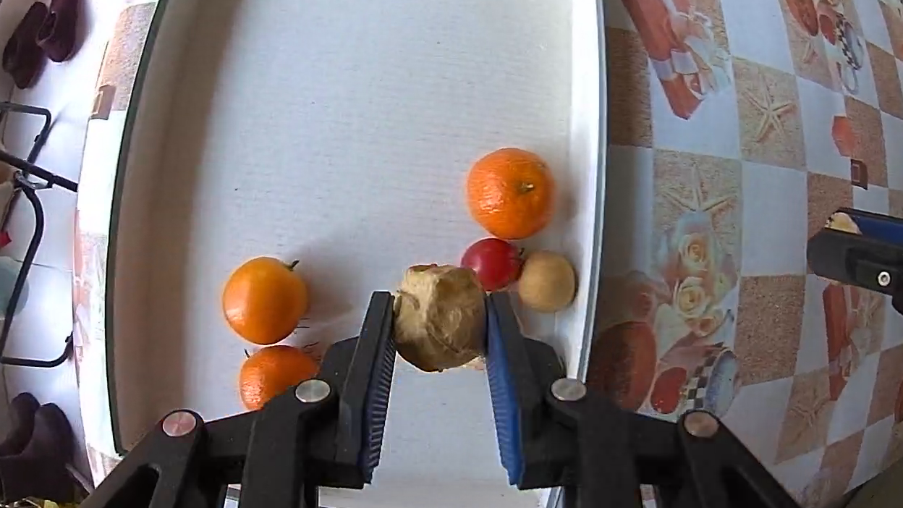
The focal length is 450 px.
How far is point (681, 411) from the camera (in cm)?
19.4
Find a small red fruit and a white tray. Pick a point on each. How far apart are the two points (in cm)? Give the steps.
Small red fruit: pixel (490, 258), depth ≈ 17.7 cm
White tray: pixel (341, 49), depth ≈ 20.2 cm
Offset across the image ≈ 11.7 cm
Depth offset = 20.2 - 17.7 = 2.5 cm
Total distance = sqrt(offset across the image^2 + depth offset^2) = sqrt(11.7^2 + 2.5^2) = 12.0 cm
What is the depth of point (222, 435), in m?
0.069
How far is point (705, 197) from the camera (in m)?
0.207
